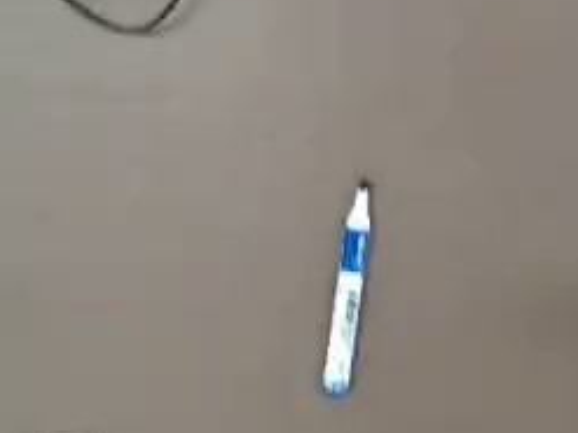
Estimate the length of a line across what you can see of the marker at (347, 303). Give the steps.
True size: about 13.6 cm
Edge pixels: (335, 396), (363, 181)
Apparent size = sqrt((363 - 335)^2 + (396 - 181)^2) = 217 px
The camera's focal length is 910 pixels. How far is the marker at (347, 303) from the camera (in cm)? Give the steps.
Depth = focal length * true size / apparent size = 910 * 13.6 / 217 = 57.0 cm
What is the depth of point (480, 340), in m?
0.573
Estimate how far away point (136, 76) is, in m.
0.571
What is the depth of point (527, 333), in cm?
57.1
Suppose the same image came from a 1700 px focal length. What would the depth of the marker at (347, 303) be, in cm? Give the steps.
Depth = focal length * true size / apparent size = 1700 * 13.6 / 217 = 106.5 cm
